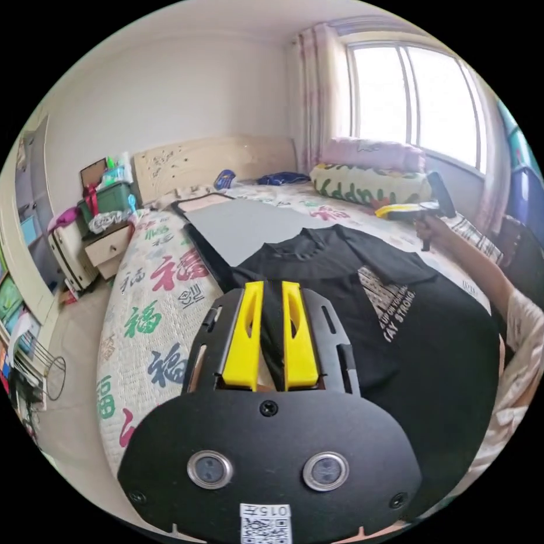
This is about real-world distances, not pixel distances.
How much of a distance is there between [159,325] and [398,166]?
2653 mm

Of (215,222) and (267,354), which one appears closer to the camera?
(267,354)

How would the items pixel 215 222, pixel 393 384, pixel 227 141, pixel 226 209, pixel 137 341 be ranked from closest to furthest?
pixel 393 384 → pixel 137 341 → pixel 215 222 → pixel 226 209 → pixel 227 141

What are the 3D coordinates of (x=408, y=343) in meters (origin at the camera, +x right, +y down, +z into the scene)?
(0.443, 0.225, 0.386)

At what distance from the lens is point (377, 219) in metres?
1.455

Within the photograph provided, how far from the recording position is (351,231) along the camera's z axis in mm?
1017

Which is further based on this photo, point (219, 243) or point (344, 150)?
point (344, 150)

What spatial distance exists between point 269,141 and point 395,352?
460.7cm

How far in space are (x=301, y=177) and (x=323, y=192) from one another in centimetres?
144.6

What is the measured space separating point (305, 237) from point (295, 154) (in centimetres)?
405.1

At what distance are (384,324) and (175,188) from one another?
366.2 centimetres

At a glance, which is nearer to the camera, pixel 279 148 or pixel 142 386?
pixel 142 386

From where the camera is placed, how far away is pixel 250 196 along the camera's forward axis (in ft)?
7.177

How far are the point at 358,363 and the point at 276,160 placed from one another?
4.490m

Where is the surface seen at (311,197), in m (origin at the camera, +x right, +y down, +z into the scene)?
(0.548, -1.051, 2.151)

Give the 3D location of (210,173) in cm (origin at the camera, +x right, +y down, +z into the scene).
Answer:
(-128.0, -206.8, 295.5)

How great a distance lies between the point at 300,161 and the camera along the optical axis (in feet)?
12.044

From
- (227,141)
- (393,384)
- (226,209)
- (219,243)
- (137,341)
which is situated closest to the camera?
(393,384)

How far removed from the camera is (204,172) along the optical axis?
288.4 cm

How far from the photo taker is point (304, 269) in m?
0.715

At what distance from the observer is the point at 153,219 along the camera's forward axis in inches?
72.38

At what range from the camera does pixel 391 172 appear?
58.63 inches

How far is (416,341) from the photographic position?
0.380m
